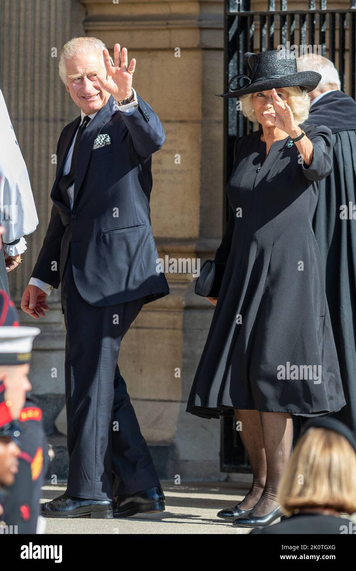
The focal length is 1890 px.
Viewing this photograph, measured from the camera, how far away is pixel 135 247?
8.58 m

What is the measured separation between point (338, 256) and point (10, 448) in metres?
4.81

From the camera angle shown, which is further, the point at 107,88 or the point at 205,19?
the point at 205,19

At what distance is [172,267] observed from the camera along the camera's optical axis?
1222 cm

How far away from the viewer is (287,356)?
26.6 ft

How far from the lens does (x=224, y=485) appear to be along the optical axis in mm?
11352

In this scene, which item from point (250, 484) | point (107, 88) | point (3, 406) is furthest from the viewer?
point (250, 484)

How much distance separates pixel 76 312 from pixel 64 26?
3.97 m

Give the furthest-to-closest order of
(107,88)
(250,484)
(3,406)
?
(250,484)
(107,88)
(3,406)

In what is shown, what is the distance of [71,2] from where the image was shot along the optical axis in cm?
1233

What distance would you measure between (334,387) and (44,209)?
4.12 m

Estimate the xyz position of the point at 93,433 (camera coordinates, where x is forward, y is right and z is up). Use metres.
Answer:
(8.34, -0.37, -0.65)

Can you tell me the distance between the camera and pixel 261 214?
27.6ft

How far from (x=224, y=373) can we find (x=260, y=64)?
146cm

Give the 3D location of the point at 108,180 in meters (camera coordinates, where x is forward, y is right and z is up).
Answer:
(8.57, -0.32, 0.48)

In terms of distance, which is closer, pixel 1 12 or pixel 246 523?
pixel 246 523

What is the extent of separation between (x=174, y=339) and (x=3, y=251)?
4.26 meters

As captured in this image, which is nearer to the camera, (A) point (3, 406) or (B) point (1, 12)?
(A) point (3, 406)

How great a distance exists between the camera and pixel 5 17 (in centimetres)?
1219

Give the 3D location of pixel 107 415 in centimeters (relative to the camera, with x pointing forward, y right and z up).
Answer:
(845, -32, -58)

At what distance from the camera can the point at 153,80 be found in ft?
40.4

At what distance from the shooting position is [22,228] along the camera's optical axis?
7.82 meters

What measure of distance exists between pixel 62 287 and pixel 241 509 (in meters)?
1.33
